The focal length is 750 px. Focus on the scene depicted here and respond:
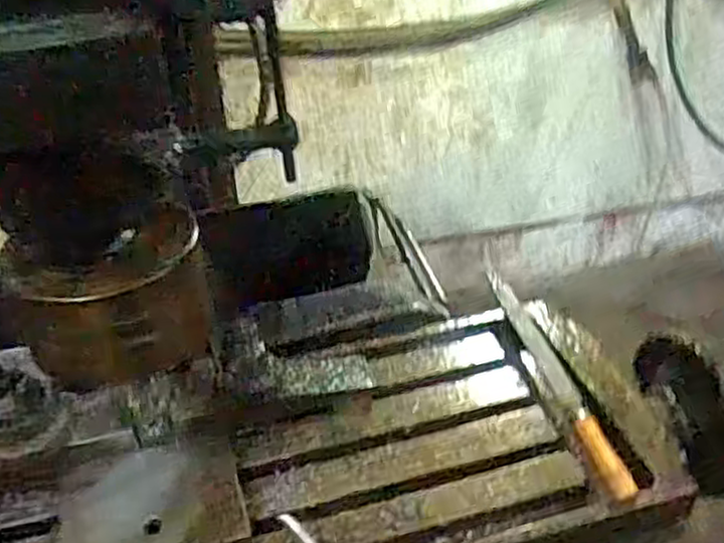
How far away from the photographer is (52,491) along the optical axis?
548mm

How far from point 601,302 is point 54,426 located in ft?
6.572

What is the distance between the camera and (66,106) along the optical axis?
0.458 metres

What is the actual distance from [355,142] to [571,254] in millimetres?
789

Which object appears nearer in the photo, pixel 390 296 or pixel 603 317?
pixel 390 296

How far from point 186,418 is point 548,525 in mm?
285

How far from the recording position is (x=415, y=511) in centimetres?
55.6

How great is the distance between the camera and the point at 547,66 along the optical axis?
1831 mm

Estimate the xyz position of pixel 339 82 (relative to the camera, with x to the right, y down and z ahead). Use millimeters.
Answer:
(-52, -435, 1735)

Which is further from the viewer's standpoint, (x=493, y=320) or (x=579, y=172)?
(x=579, y=172)

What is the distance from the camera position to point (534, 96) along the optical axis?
1880 millimetres

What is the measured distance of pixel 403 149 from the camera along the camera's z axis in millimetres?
1856

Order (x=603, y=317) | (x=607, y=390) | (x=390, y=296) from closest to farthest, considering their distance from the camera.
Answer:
(x=607, y=390) < (x=390, y=296) < (x=603, y=317)

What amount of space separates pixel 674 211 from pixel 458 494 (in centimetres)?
187.5

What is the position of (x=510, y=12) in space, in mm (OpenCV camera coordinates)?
(340, -593, 1724)

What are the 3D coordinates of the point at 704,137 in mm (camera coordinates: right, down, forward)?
(910, -357, 2000)

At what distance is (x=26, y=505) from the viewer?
53.7 centimetres

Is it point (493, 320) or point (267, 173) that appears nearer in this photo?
point (493, 320)

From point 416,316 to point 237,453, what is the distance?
22.5 centimetres

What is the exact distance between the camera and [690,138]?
200.9cm

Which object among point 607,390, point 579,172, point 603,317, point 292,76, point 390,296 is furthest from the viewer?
point 603,317

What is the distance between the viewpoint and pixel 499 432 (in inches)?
24.32
